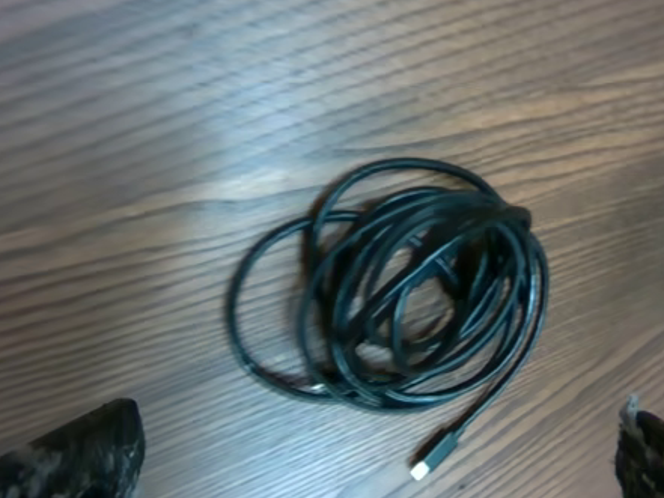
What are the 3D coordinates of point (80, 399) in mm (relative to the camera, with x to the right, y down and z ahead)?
(-100, 61, 206)

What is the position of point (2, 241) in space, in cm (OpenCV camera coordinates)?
(-11.9, -0.3, 19.1)

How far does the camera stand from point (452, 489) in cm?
26.6

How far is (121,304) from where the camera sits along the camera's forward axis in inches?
8.08

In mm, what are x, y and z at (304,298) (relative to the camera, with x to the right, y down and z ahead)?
(-11, 22, 219)

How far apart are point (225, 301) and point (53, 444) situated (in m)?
0.139

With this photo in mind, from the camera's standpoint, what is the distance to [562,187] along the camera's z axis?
0.257m

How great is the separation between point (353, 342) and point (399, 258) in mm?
47

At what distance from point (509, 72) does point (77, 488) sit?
0.240 m

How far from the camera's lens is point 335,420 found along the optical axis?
0.239 meters

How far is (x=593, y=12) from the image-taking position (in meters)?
0.247

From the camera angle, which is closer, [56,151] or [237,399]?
[56,151]

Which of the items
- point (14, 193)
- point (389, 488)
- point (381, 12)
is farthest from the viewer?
point (389, 488)

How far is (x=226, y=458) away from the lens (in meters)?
0.227

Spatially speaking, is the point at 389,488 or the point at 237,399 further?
the point at 389,488

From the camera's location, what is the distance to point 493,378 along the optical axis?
0.852ft

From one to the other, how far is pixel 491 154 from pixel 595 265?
99mm

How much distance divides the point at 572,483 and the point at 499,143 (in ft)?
0.725

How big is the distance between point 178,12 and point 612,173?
9.26 inches

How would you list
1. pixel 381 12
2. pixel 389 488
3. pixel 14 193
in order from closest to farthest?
pixel 14 193
pixel 381 12
pixel 389 488

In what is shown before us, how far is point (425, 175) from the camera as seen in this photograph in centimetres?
23.3

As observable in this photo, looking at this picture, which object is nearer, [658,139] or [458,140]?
[458,140]

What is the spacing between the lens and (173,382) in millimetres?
216
